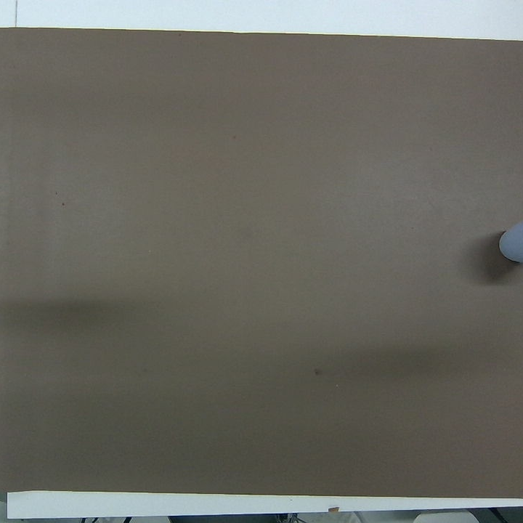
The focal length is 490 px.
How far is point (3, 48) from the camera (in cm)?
88.0
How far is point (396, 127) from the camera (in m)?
0.878
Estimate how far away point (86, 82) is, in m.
0.881
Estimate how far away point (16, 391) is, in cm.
82.1
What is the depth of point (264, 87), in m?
0.882
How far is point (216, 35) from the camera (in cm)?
88.3
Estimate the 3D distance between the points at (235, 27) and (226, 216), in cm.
34.4
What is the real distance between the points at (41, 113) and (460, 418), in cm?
89.5
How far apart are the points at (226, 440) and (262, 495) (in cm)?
10.6
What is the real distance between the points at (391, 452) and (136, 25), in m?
0.863
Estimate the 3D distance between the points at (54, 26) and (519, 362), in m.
0.999
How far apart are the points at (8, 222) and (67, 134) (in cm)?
18.5
